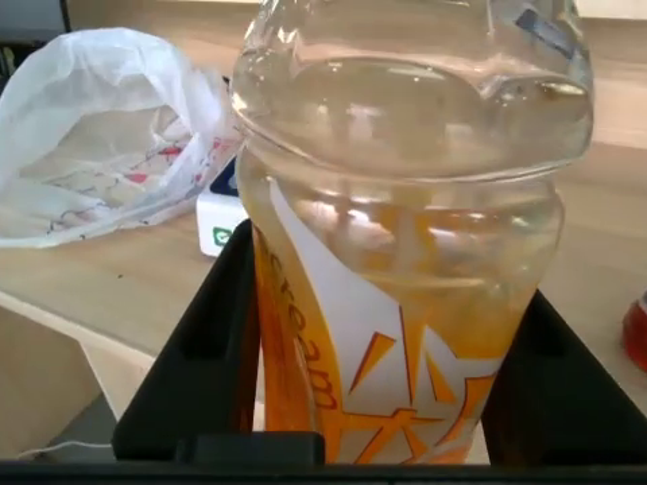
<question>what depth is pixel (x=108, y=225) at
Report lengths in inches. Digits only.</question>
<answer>16.4</answer>
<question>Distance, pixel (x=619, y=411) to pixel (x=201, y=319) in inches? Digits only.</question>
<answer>2.9</answer>
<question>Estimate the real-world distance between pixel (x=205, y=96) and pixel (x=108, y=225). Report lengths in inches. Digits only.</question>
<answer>8.0</answer>
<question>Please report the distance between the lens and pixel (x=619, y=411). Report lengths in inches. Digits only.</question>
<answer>2.7</answer>
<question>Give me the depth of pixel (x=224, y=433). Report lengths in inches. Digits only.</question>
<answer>2.5</answer>
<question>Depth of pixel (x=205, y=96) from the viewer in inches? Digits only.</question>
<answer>20.8</answer>
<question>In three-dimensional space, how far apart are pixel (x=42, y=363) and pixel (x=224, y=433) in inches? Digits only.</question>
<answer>54.5</answer>
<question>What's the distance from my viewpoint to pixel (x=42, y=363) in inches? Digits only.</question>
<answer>47.0</answer>
